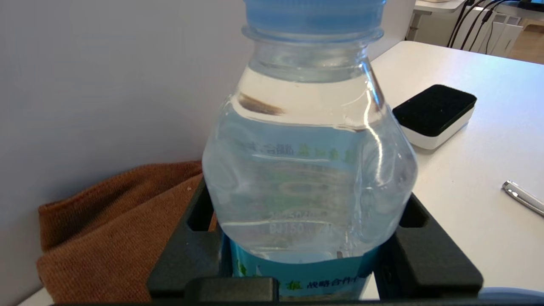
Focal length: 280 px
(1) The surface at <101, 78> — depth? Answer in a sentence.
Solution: It's about 16.8 centimeters away.
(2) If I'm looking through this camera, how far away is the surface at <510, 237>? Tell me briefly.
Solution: About 22.7 centimeters.
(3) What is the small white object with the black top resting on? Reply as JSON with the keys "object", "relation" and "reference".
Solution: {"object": "small white object with black top", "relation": "on", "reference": "white table"}
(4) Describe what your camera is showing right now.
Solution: A clear plastic bottle with a blue cap is held up close between black gripper fingers, above a white surface with a few small items and some brown fabric around it.
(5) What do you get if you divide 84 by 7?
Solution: 12
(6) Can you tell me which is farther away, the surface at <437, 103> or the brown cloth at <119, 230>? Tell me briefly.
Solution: the surface at <437, 103>
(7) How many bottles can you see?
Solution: One bottle
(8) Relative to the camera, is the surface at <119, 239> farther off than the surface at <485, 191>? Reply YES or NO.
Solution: NO
